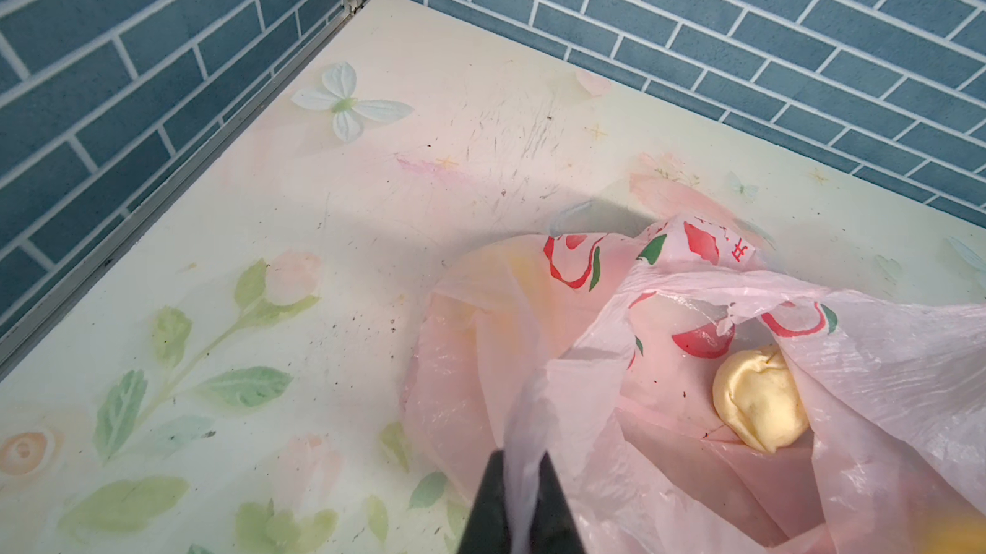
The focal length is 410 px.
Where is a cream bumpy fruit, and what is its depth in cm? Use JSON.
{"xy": [762, 399], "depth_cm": 30.1}
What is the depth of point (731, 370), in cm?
31.0
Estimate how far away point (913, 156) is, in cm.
59.9
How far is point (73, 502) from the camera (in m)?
0.230
